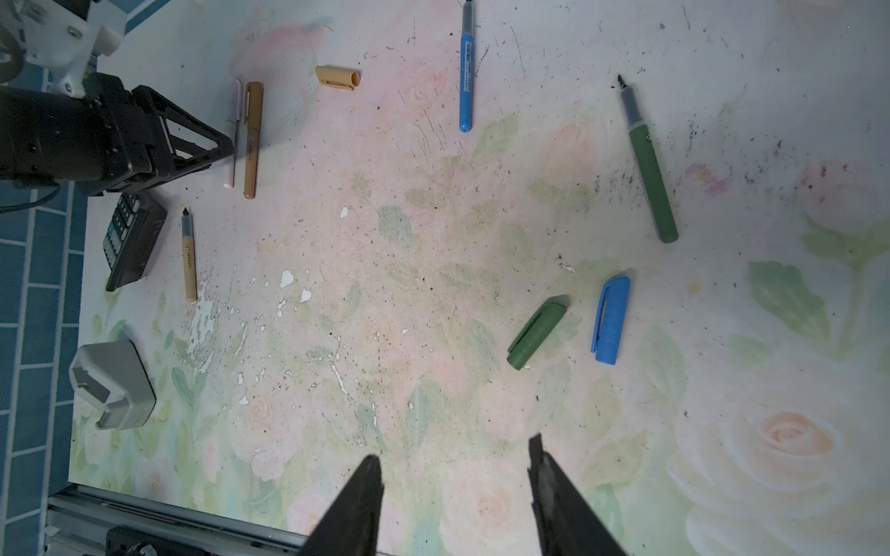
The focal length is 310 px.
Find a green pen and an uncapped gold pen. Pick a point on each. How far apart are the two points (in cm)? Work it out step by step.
Green pen: at (651, 164), depth ~ 21.8 cm
Uncapped gold pen: at (189, 255), depth ~ 41.3 cm
Difference in the image plane ~ 48.8 cm
Depth difference = 41.3 - 21.8 = 19.5 cm
Total distance = sqrt(difference in the image plane**2 + depth difference**2) = sqrt(48.8**2 + 19.5**2) = 52.6 cm
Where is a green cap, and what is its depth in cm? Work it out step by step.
Location: (538, 331)
Edge pixels: (510, 364), (558, 302)
Size in the image = sqrt((558 - 510)**2 + (364 - 302)**2) = 78 px
Actual size ~ 5.6 cm
Distance = focal length * actual size / size in the image = 310 * 5.6 / 78 = 22.3 cm
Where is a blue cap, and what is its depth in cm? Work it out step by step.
Location: (612, 320)
Edge pixels: (601, 362), (619, 275)
Size in the image = sqrt((619 - 601)**2 + (362 - 275)**2) = 89 px
Actual size ~ 5.8 cm
Distance = focal length * actual size / size in the image = 310 * 5.8 / 89 = 20.2 cm
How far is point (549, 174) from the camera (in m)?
0.253
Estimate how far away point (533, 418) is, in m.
0.242
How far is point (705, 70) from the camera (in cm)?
21.9
